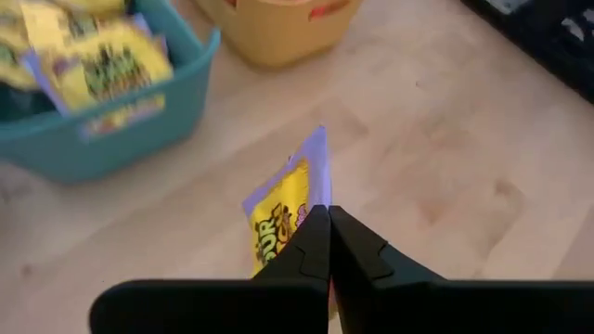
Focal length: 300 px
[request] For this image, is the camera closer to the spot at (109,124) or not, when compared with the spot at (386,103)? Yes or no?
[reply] Yes.
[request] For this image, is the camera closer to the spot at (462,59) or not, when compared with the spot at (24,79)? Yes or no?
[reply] No.
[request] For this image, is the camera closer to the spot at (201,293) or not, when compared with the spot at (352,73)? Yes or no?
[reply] Yes.
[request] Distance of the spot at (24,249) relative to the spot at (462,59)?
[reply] About 42.9 cm.
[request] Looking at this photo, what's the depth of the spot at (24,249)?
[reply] About 17.4 cm.
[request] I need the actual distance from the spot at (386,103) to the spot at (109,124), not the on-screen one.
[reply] About 23.0 cm.
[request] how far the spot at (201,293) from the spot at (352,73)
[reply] About 29.2 cm.
